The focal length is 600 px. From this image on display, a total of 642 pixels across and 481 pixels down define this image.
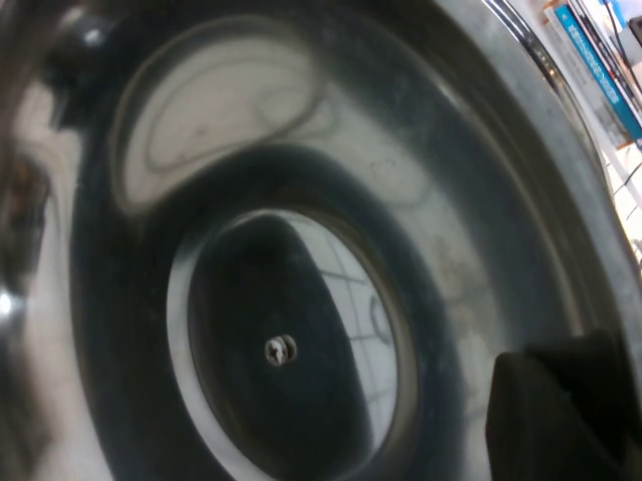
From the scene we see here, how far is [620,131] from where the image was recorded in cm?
104.5

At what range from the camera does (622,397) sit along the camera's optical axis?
9.4cm

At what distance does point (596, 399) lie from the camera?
0.326ft

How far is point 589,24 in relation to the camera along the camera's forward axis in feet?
3.399

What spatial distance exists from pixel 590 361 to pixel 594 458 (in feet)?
0.094

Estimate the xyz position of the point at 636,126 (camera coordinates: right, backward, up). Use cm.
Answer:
(54.3, -104.0, 20.8)

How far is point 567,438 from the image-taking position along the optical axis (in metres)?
0.082

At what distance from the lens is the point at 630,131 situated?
1043 mm

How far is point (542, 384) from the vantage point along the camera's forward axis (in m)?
0.097

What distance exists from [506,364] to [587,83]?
1062 millimetres

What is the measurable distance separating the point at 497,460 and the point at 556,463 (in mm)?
32

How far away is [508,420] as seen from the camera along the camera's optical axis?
0.098 meters

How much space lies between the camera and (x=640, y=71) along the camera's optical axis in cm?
106.7

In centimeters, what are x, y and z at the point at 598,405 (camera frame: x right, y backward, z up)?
(4.5, -9.9, -2.5)

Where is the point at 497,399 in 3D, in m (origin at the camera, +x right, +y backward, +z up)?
(0.032, -0.108, -0.027)
